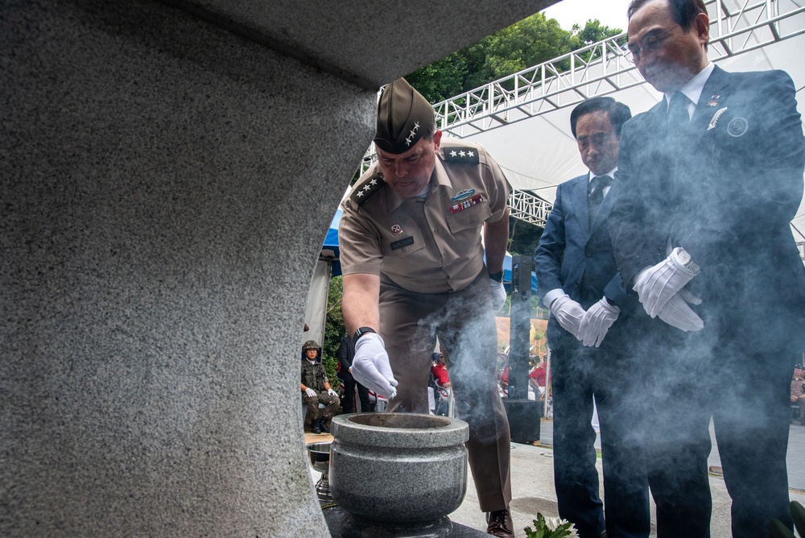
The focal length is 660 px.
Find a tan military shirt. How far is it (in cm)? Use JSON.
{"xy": [425, 223], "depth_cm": 173.9}
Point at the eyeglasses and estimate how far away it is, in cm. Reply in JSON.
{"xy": [646, 45], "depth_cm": 136.8}
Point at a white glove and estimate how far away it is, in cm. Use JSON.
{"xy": [662, 283], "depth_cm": 128.8}
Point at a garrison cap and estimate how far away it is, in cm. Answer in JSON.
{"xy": [401, 117], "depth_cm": 154.3}
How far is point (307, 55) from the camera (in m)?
0.927
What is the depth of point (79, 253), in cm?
81.7
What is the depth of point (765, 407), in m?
1.166
